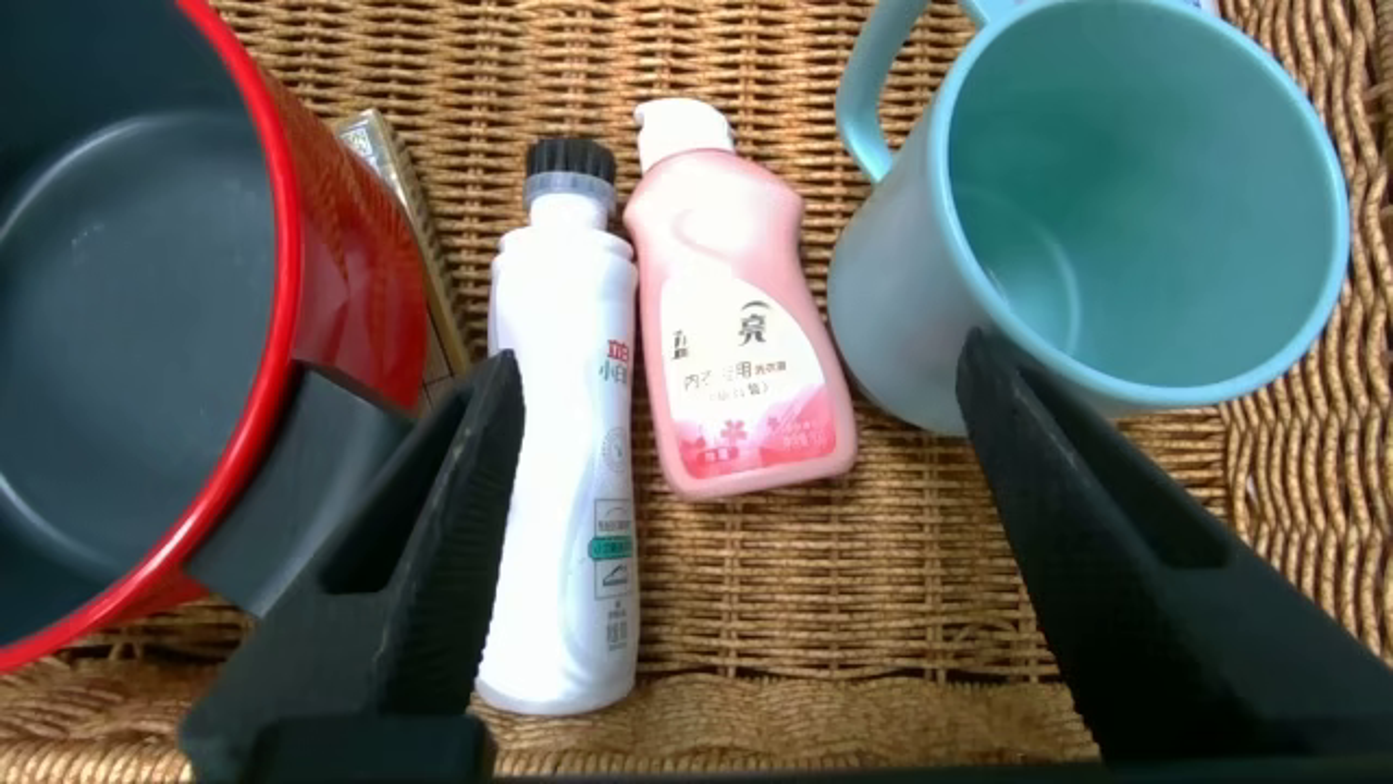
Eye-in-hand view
- What is the true 3D distance from the pink bottle at <730, 327> to the red bowl at <153, 327>, in inches?
- 5.7 inches
- How wide is the pink bottle at <730, 327> where the fingers would close on it, in inches?
- 1.8 inches
